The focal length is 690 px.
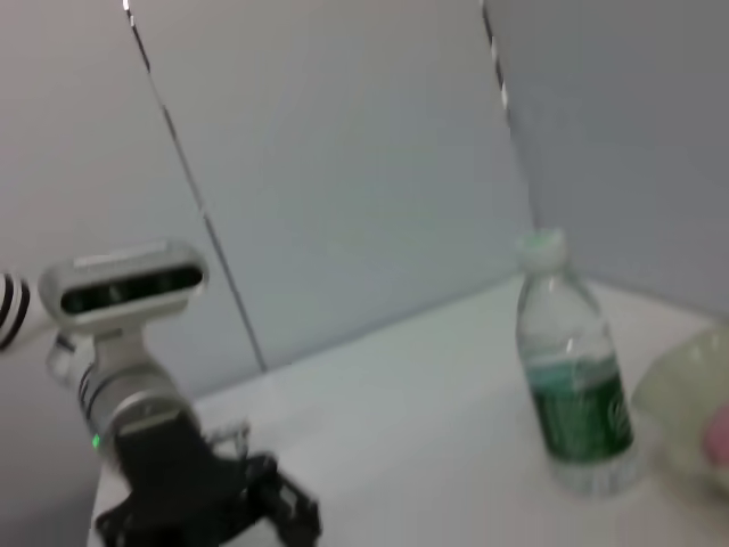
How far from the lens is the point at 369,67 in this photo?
2.704ft

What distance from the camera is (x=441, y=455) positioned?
56.0cm

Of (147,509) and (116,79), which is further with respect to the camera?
(116,79)

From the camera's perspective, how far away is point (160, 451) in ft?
1.120

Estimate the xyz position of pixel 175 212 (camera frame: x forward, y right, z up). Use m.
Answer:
(0.803, -0.228, 0.073)

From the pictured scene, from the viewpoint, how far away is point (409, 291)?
89.6cm

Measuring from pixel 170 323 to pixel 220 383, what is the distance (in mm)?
99

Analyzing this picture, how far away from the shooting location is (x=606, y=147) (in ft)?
2.332

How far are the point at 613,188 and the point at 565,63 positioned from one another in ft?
0.461

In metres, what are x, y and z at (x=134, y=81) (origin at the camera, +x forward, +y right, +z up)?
(0.764, -0.260, 0.213)

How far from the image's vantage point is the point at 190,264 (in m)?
0.377

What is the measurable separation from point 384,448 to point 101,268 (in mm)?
317

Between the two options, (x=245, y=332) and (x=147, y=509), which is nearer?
(x=147, y=509)

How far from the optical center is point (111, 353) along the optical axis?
1.286ft

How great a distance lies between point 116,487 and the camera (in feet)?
2.214

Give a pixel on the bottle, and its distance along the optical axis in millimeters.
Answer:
[575,389], 430 millimeters

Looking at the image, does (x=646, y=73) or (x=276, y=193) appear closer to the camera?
(x=646, y=73)

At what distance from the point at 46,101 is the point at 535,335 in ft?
1.942
